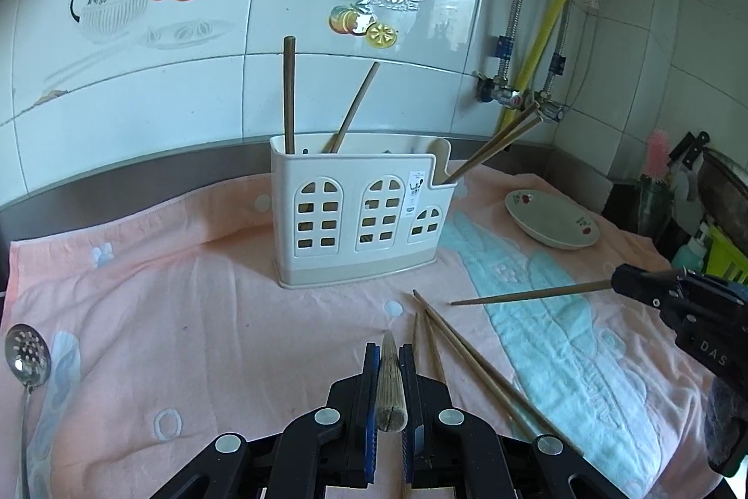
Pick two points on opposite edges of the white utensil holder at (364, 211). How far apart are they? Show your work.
Actual size ≈ 15.5 cm
Edge pixels: (361, 133), (367, 278)
Apparent size = √((367 − 361)² + (278 − 133)²) = 145 px
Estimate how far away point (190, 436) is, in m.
0.179
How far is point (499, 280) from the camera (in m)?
0.390
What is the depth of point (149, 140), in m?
0.279
